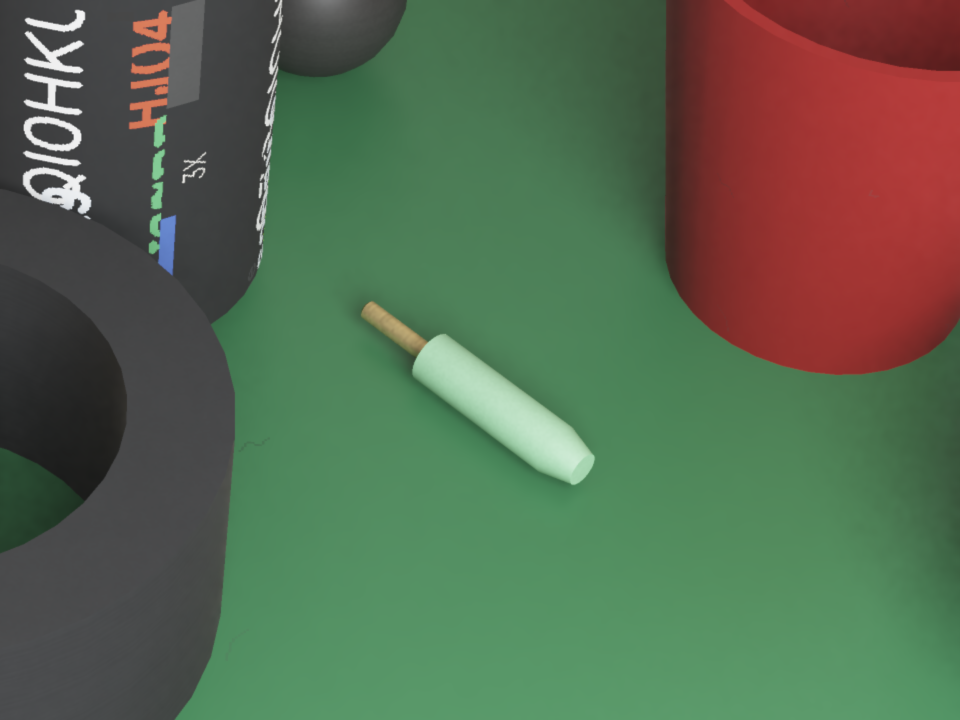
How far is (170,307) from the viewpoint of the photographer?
0.54 m

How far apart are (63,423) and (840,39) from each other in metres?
0.19

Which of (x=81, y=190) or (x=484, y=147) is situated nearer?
(x=81, y=190)

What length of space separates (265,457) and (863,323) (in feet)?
0.40

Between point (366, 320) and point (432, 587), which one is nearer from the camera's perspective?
point (432, 587)

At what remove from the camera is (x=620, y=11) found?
2.278 ft

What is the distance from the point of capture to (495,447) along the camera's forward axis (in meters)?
0.59

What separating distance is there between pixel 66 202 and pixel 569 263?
0.12 m

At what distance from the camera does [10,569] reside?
0.50 meters

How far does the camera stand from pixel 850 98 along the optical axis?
55.3 centimetres

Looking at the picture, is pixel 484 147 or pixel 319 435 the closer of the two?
pixel 319 435

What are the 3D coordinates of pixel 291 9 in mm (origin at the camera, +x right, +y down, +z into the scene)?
(-39, -73, 639)

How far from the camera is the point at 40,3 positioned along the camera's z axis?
0.53 m

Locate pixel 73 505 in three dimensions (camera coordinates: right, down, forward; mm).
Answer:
(-76, 27, 571)

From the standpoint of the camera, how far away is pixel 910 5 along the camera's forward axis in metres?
0.63

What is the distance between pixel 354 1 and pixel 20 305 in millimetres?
124

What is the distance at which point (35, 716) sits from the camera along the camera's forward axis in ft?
1.64
